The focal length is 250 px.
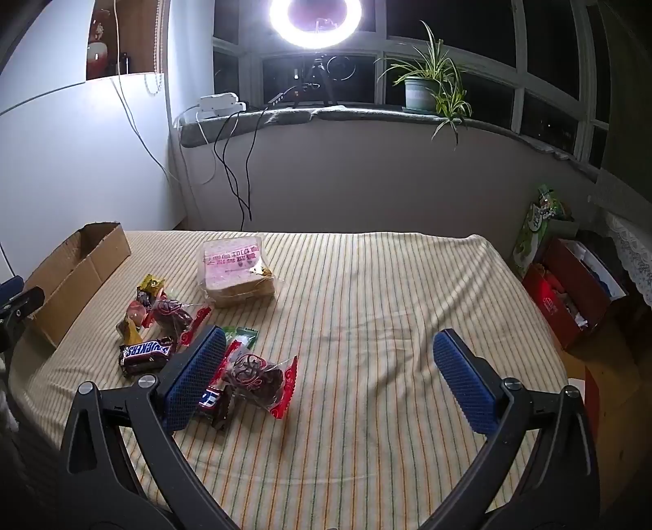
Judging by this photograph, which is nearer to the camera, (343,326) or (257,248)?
(343,326)

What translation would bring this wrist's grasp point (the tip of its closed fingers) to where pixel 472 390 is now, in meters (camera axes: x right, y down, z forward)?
(0.049, 0.009, -0.063)

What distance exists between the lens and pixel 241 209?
0.732 m

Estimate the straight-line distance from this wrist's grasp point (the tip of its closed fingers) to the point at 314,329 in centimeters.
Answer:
12.5

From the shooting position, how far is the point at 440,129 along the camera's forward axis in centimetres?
54.4

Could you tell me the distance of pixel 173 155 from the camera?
63.8cm

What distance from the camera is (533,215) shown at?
0.599m

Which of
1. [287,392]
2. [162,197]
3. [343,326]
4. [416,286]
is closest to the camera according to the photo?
[287,392]

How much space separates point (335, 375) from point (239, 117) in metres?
0.654

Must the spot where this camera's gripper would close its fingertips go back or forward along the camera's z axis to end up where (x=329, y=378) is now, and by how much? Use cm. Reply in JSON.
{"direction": "forward", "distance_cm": 7.1}

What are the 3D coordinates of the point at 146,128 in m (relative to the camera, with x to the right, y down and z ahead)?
(-0.505, -0.362, 0.496)

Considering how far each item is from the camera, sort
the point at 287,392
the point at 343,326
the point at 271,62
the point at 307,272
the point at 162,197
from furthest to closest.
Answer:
the point at 271,62
the point at 162,197
the point at 307,272
the point at 343,326
the point at 287,392

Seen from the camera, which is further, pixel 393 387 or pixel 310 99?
pixel 310 99

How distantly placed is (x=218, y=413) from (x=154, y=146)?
727 millimetres

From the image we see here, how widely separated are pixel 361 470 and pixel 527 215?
0.862 m

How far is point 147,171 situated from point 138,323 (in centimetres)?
52.9

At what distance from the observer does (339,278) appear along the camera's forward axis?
1.031 feet

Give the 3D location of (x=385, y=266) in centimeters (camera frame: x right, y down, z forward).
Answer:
(7.9, 1.1, 33.0)

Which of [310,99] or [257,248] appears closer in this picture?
[257,248]

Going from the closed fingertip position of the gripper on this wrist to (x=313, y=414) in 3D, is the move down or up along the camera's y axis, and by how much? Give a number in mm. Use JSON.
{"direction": "down", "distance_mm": 88}

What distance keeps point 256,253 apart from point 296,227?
451mm

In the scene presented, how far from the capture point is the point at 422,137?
1.851 feet

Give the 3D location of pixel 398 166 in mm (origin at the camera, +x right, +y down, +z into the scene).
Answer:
(189, -241, 615)

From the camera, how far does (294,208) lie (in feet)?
2.316

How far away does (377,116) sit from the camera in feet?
1.809

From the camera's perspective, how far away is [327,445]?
14.9cm

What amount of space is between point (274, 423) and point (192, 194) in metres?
0.760
